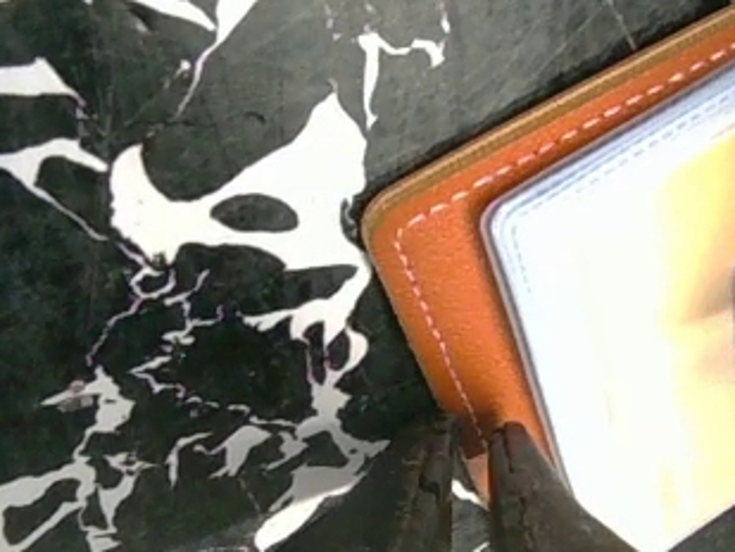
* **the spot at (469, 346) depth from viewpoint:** 13.5 centimeters
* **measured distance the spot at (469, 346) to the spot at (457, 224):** 2.0 centimeters
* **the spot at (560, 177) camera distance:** 12.0 centimeters
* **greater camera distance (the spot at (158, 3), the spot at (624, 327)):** the spot at (624, 327)
